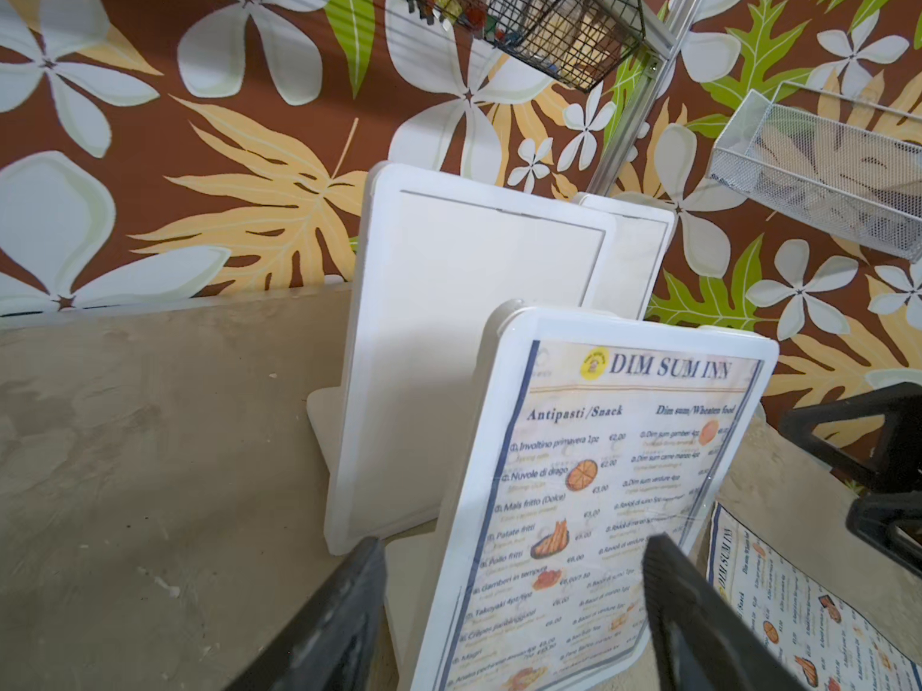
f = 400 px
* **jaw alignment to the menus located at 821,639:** right: 260 millimeters, then down: 295 millimeters
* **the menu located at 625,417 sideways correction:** right: 44 millimeters
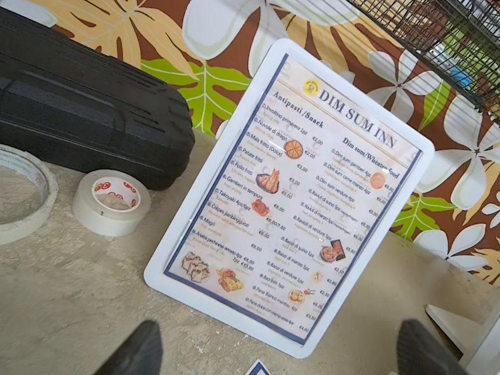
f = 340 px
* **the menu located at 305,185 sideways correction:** right: 17 millimeters
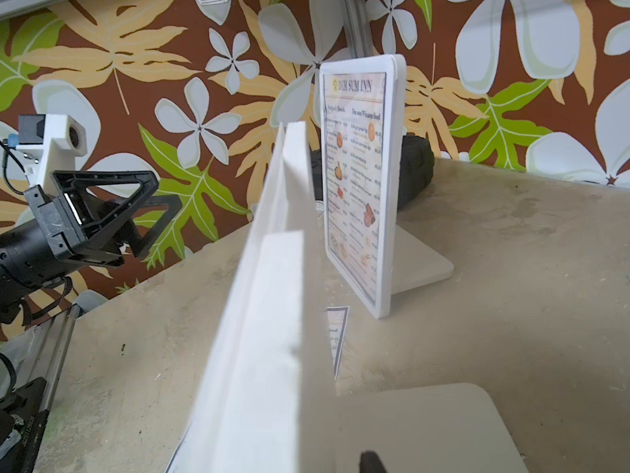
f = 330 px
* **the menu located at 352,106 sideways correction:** right: 31 millimeters
